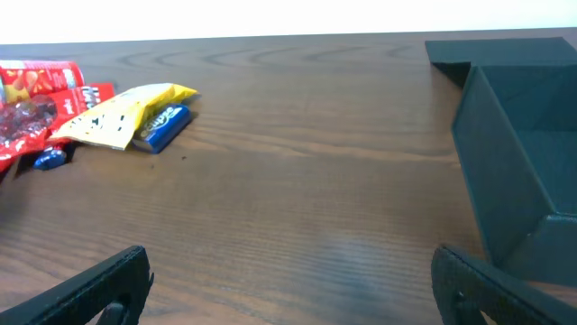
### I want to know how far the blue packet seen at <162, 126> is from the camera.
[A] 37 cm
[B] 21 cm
[A]

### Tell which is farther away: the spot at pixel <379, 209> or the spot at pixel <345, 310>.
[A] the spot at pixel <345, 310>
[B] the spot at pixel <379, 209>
[B]

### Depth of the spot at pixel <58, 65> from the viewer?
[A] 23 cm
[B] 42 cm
[B]

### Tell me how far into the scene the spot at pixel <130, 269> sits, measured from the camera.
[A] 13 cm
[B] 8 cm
[B]

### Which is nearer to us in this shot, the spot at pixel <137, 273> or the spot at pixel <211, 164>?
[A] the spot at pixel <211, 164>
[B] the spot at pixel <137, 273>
[B]

